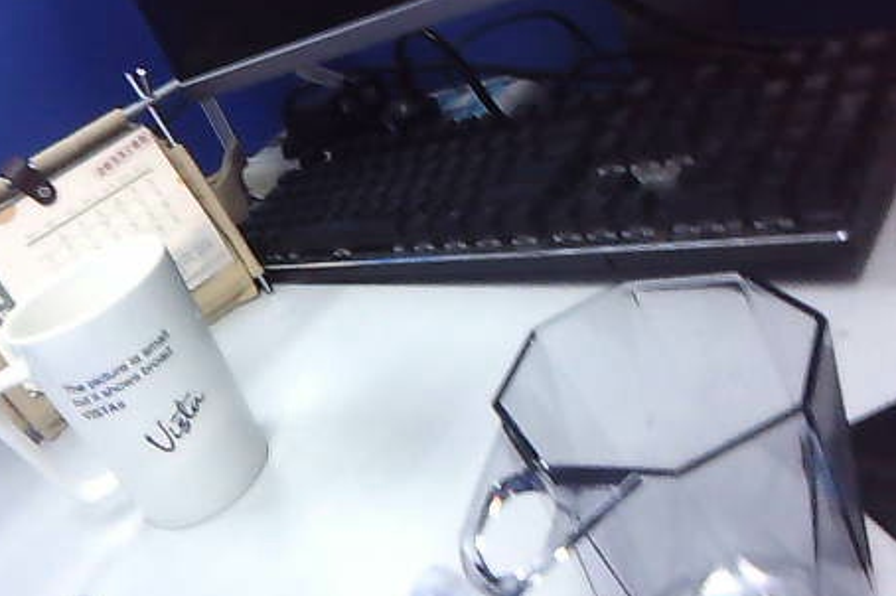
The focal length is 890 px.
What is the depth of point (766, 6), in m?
0.523
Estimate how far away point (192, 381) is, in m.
0.407
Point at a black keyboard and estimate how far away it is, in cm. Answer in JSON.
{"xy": [733, 162], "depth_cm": 41.3}
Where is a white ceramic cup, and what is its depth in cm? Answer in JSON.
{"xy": [115, 342], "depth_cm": 38.3}
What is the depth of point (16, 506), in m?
0.525
